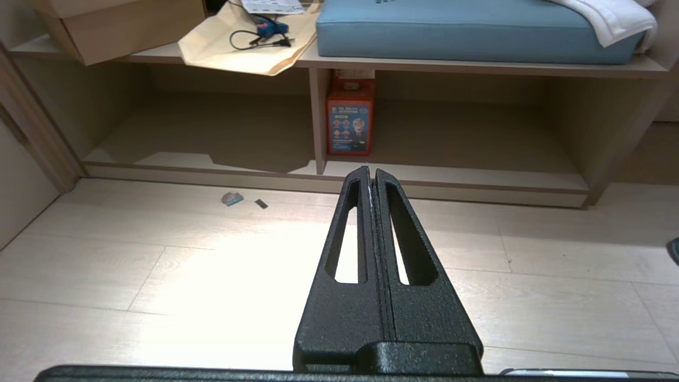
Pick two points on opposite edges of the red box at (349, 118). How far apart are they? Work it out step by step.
Actual size ≈ 22.9 cm
Edges: (348, 154), (351, 79)
Apparent size = √((351 − 348)² + (154 − 79)²) = 75 px
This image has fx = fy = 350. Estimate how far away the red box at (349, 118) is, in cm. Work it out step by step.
Distance = focal length × actual size ÷ apparent size = 350 × 22.9 ÷ 75 = 106.9 cm
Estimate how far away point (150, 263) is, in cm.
90.5
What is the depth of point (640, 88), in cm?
82.6
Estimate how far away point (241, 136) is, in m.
1.203
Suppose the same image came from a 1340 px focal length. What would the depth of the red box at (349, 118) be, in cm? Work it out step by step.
Distance = focal length × actual size ÷ apparent size = 1340 × 22.9 ÷ 75 = 409.1 cm
